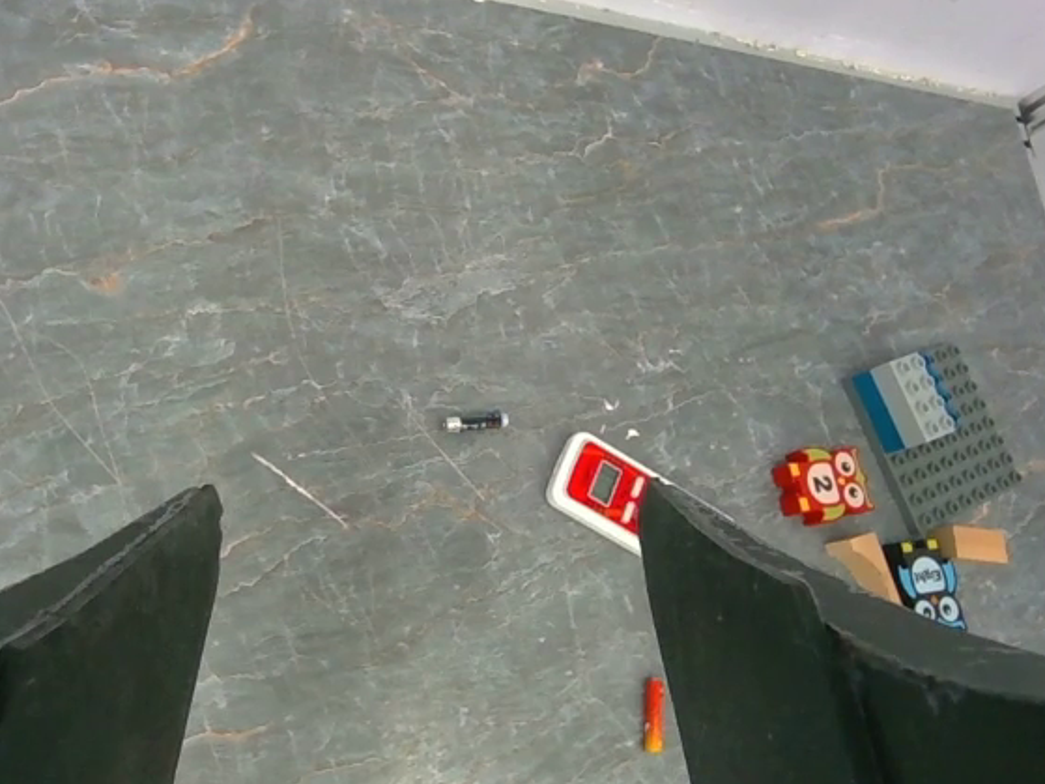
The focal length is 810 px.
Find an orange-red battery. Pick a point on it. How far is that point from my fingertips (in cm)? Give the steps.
Where the fingertips would meet: pixel (430, 507), depth: about 14.9 cm
Orange-red battery: pixel (653, 711), depth: about 49.7 cm
Forward = object depth - fingertip depth = 49.7 - 14.9 = 34.8 cm
Right of the fingertips: about 13.3 cm
Down from the fingertips: about 17.3 cm
Total distance = sqrt(forward^2 + right^2 + down^2) = sqrt(34.8^2 + 13.3^2 + 17.3^2) = 41.1 cm
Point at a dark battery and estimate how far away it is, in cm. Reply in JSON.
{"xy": [472, 421], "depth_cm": 51.4}
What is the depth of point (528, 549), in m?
0.51
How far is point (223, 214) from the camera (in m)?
0.51
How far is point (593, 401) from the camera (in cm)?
55.4
